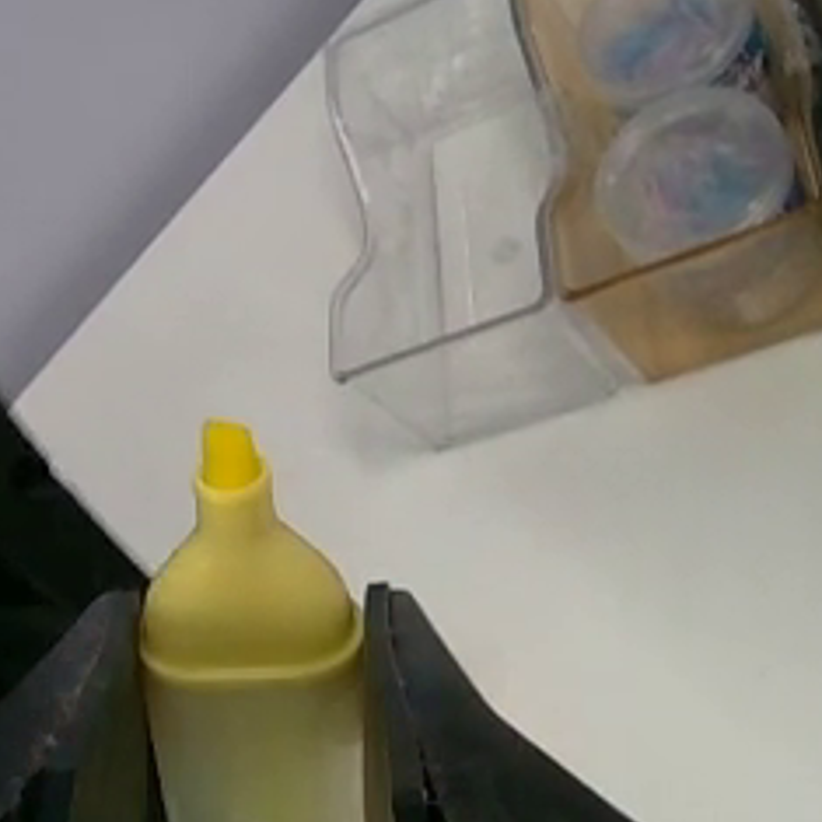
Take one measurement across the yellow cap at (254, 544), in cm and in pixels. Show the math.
Real size ≈ 2.4 cm
Edge pixels: (247, 684), (260, 457)
Size in the image = √((260 − 247)² + (684 − 457)²) = 227 px
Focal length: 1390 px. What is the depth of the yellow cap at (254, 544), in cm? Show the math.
Distance = focal length × real size / size in the image = 1390 × 2.4 / 227 = 14.7 cm
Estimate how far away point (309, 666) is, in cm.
14.3
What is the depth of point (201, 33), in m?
0.631
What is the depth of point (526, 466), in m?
0.473
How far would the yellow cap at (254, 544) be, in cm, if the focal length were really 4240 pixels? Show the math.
Distance = focal length × real size / size in the image = 4240 × 2.4 / 227 = 44.8 cm
